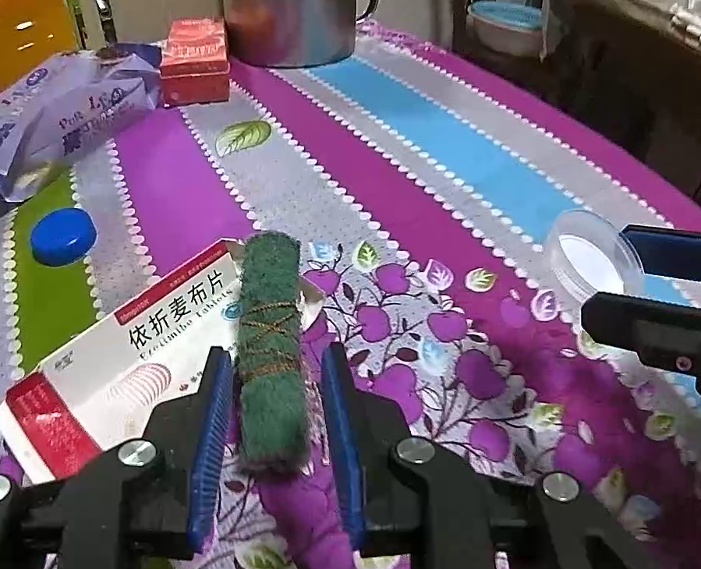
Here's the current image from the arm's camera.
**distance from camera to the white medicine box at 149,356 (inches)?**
7.2 in.

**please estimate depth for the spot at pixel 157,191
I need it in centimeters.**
27.7 cm.

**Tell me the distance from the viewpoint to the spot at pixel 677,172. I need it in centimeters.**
112.8 cm.

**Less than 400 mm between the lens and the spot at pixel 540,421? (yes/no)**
Yes.

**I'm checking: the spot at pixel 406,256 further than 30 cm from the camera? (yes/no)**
No.

